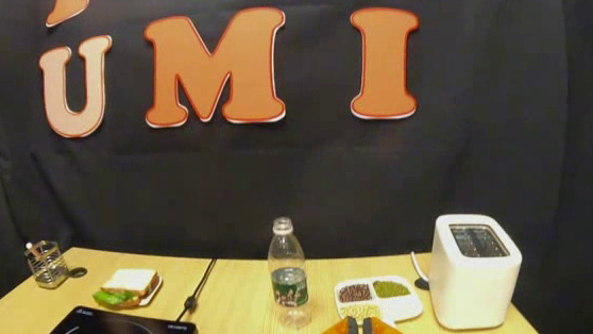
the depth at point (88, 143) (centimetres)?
84.2 cm
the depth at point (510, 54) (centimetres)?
73.9 cm
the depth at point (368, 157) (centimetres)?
82.4 cm
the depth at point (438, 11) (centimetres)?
73.6 cm
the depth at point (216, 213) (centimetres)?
86.1 cm
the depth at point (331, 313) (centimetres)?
57.2 cm
